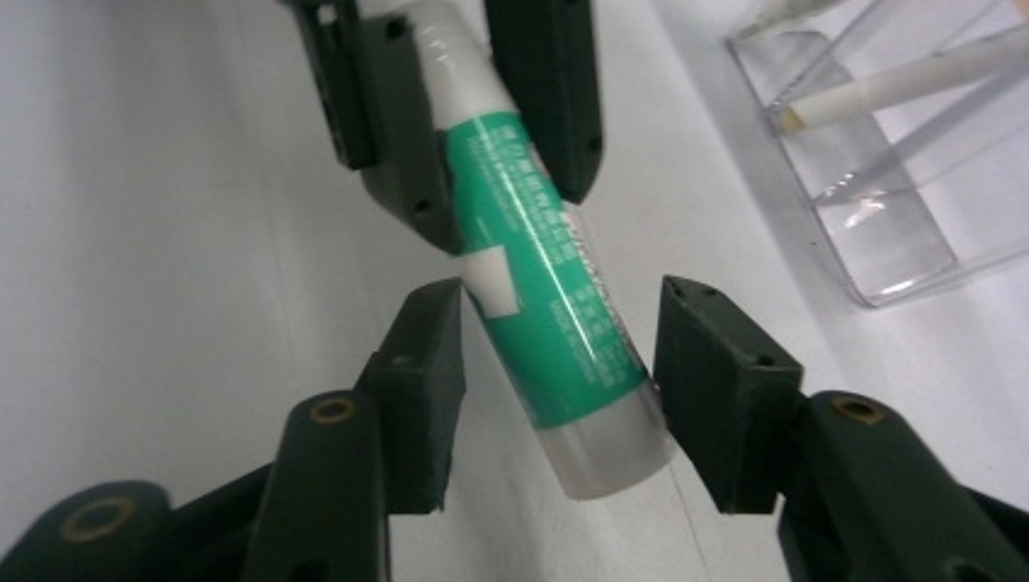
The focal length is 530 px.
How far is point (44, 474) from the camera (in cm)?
11.5
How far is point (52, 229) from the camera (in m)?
0.134
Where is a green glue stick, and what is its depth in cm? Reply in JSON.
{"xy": [576, 372], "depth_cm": 9.2}
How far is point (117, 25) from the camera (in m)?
0.158
